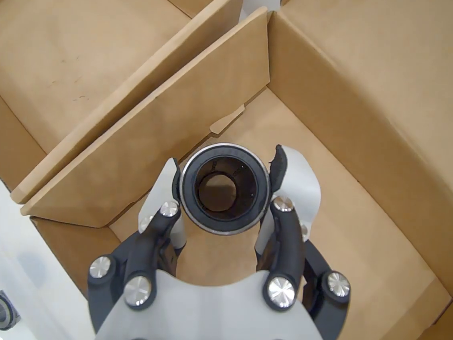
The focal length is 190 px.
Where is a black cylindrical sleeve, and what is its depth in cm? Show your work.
Pixel: (224, 218)
Endpoints: (225, 143), (225, 235)
Size in the image = 235 - 143 = 92 px
Real size: about 5.0 cm
Distance = focal length * real size / size in the image = 190 * 5.0 / 92 = 10.3 cm
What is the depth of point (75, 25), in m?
0.193
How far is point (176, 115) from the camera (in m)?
0.134
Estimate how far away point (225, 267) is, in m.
0.166
